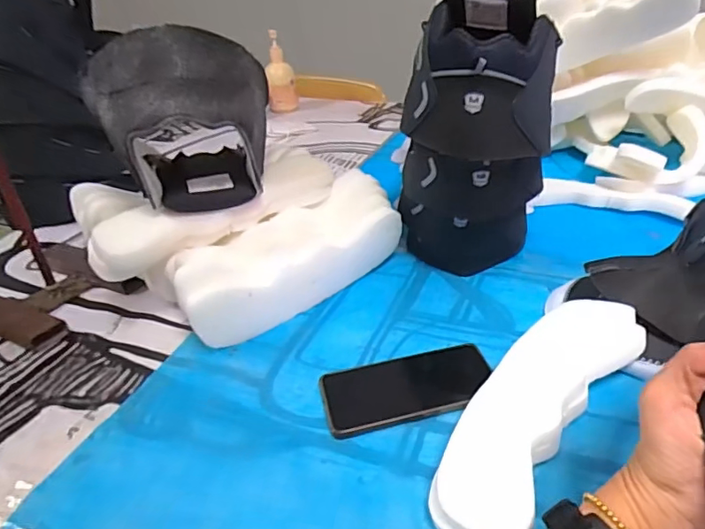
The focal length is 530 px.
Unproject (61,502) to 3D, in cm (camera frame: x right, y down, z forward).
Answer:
(-22.6, 18.6, 43.7)

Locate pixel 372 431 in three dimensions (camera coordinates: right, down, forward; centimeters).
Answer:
(1.9, 14.8, 46.9)

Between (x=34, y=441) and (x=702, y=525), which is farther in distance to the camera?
(x=34, y=441)

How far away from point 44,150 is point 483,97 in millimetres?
663

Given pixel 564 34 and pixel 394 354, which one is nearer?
pixel 394 354

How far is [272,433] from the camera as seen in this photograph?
473 mm

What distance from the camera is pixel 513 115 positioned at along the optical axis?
510mm

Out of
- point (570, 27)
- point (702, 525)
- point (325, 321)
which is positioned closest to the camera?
point (702, 525)

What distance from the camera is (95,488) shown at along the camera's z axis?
0.442m

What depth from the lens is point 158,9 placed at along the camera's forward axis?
1.306m

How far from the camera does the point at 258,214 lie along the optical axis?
0.627 m

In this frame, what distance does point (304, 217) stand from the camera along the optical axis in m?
0.638

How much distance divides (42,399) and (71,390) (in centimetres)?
2.4

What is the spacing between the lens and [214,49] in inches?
21.76

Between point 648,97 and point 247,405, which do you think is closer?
point 247,405

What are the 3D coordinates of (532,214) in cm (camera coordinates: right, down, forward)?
(27.2, -7.5, 78.7)

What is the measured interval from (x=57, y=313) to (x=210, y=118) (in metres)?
0.315

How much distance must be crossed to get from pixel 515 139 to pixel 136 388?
445 millimetres

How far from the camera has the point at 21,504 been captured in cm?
43.8

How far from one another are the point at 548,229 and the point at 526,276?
0.437 feet

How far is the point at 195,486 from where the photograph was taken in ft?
1.430

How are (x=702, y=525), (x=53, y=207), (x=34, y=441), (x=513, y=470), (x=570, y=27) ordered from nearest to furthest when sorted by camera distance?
(x=702, y=525), (x=513, y=470), (x=34, y=441), (x=570, y=27), (x=53, y=207)

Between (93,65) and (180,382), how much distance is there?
315mm
